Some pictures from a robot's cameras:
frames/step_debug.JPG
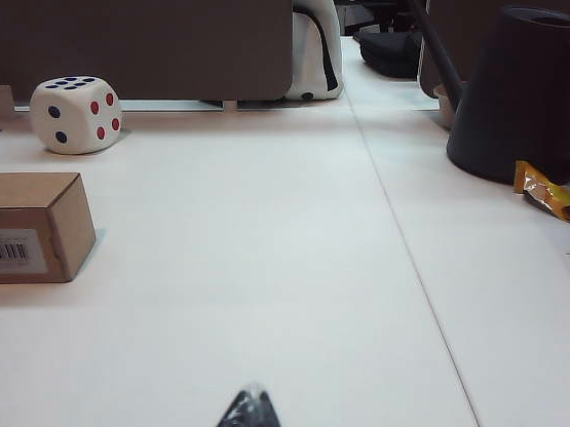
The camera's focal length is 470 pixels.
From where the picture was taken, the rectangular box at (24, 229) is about 35.2 cm away.
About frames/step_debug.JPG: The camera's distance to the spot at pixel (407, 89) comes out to 87.2 cm.
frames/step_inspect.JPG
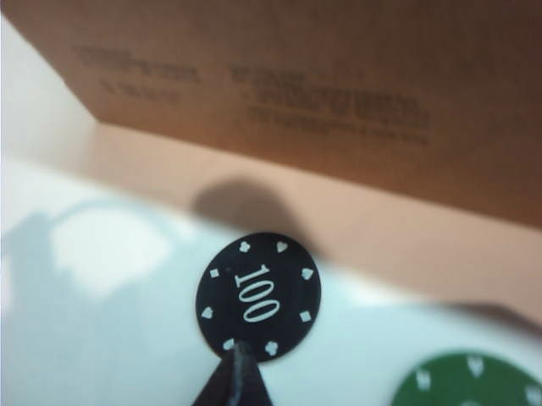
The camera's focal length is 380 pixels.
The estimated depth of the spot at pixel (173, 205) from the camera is 13.9 cm.
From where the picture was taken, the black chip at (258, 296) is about 11.2 cm away.
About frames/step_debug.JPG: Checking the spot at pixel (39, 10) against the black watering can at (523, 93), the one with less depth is the black watering can at (523, 93).
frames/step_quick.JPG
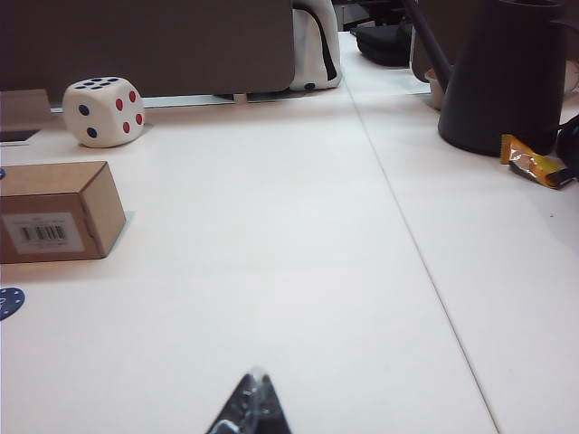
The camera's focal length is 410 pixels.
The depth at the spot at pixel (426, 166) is 50.2 cm.
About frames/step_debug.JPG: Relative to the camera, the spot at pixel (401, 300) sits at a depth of 35.4 cm.
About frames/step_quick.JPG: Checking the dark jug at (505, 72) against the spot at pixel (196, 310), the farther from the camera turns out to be the dark jug at (505, 72).
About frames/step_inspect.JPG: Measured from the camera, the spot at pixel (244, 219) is 12.8 cm away.
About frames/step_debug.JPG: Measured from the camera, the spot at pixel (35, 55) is 71.5 cm away.
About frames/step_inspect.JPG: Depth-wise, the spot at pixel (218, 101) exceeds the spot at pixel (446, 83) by 4.3 cm.
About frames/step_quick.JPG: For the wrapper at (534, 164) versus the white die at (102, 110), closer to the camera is the wrapper.
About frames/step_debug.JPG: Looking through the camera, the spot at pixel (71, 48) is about 71.0 cm away.
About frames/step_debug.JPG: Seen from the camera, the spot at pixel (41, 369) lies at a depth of 29.9 cm.
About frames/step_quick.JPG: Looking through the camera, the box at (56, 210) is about 34.4 cm away.
